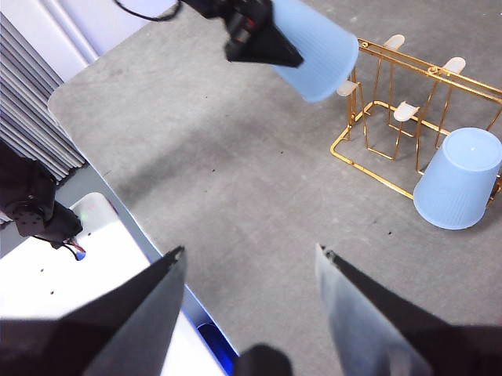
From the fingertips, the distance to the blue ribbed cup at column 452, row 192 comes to 333 mm.
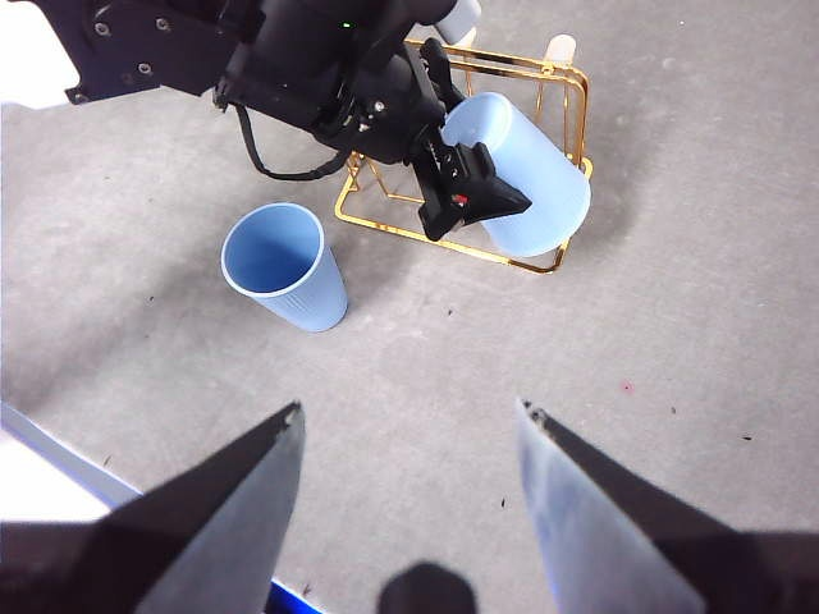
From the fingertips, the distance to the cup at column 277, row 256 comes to 406 mm.
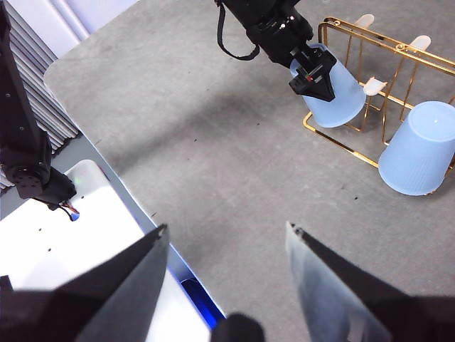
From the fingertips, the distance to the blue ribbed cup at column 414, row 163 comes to 335 mm.
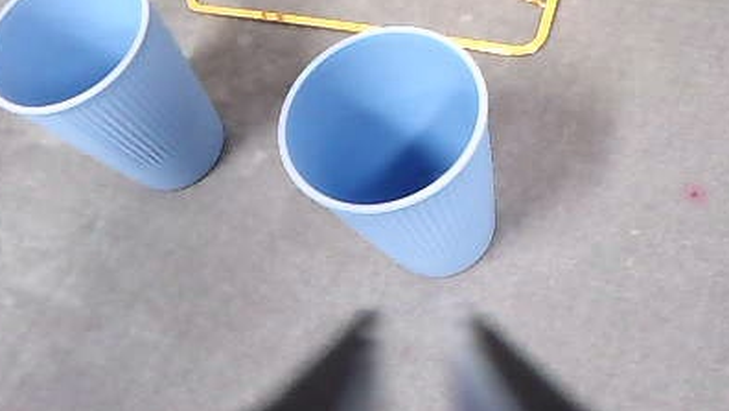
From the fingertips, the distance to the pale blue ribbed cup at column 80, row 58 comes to 363 mm.
